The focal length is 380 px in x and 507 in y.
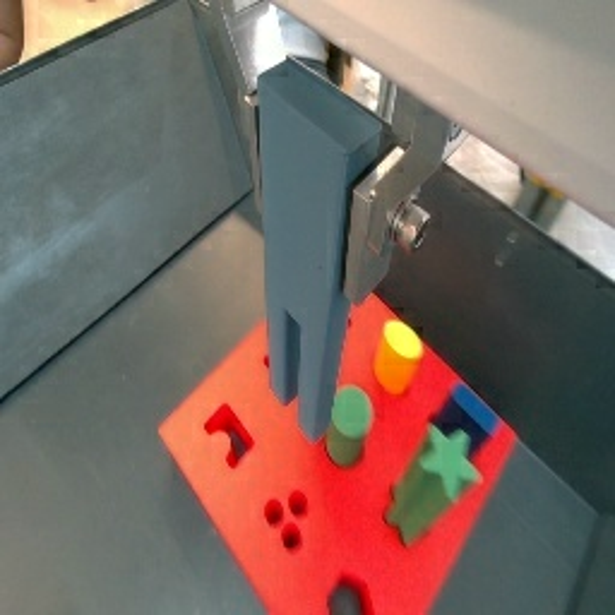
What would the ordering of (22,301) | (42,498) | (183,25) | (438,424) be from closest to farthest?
(438,424), (42,498), (22,301), (183,25)

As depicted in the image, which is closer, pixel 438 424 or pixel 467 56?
pixel 467 56

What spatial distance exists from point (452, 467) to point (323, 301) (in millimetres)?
130

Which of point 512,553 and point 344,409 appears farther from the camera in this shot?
point 512,553

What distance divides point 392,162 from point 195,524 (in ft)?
1.057

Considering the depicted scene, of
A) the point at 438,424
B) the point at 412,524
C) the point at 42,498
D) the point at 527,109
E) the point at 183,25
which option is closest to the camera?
the point at 527,109

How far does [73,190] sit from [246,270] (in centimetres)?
20.7

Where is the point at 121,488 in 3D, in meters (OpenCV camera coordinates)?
(-0.171, 0.130, 0.356)

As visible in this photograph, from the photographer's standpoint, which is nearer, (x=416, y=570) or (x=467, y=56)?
(x=467, y=56)

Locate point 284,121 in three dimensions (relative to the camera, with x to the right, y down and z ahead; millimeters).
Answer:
(-5, -45, 120)

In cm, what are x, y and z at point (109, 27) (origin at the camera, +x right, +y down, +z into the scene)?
(-23.2, -25.5, 45.0)

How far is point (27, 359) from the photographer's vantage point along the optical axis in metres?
0.397

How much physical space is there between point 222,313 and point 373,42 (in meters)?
0.388

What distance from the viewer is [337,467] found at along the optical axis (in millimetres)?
322

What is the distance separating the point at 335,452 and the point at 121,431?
22.3cm

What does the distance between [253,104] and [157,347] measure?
0.339 metres

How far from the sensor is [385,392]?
1.163 ft

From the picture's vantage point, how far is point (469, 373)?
404 millimetres

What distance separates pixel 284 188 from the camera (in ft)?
0.448

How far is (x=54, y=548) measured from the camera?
33.2cm

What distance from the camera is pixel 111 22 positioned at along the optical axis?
45.4 cm

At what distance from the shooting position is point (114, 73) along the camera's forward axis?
446mm

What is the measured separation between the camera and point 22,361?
0.395m
